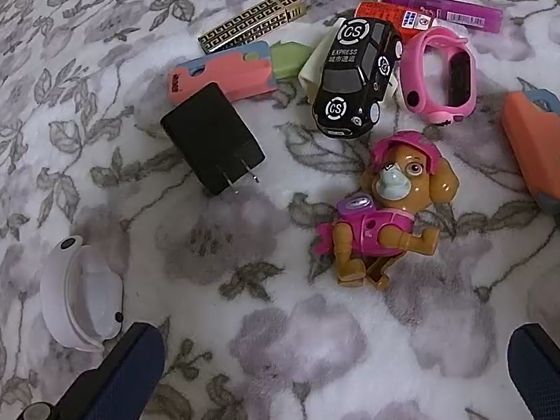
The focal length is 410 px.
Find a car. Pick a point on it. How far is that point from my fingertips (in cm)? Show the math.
Where the fingertips would meet: pixel (332, 315), depth ≈ 13.1 cm
Car: pixel (362, 58), depth ≈ 19.0 cm
Ahead = object depth - fingertip depth = 19.0 - 13.1 = 5.9 cm
Right of the fingertips ≈ 1.5 cm
Down from the fingertips ≈ -10.9 cm
Straight-line distance = sqrt(ahead^2 + right^2 + down^2) = sqrt(5.9^2 + 1.5^2 + (-10.9)^2) = 12.5 cm
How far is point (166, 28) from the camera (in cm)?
30.2
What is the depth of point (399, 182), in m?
0.182
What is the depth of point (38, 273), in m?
0.225
